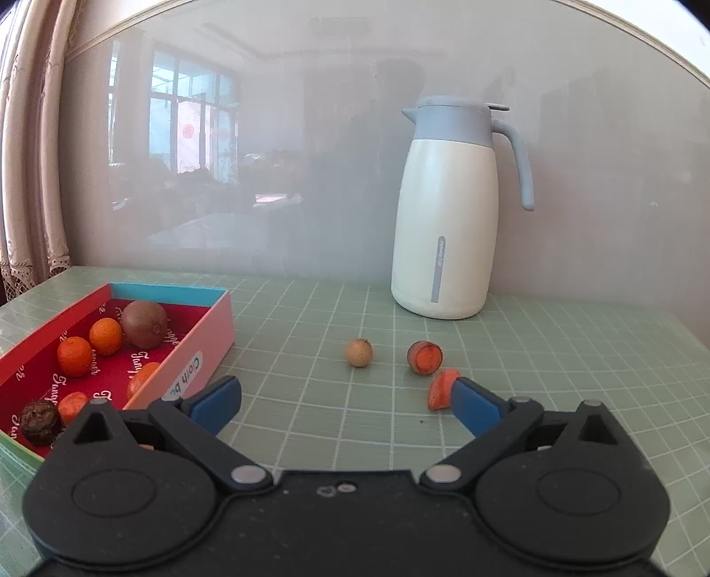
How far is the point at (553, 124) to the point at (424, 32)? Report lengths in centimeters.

Roughly 24.0 centimeters.

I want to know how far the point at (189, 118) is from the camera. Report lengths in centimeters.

About 46.5 centimeters.

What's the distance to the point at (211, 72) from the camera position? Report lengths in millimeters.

Around 429 millimeters.

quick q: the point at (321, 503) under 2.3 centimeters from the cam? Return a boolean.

false

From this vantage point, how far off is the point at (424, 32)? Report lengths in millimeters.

Close to 363 millimeters.

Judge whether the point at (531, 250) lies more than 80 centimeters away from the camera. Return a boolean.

false

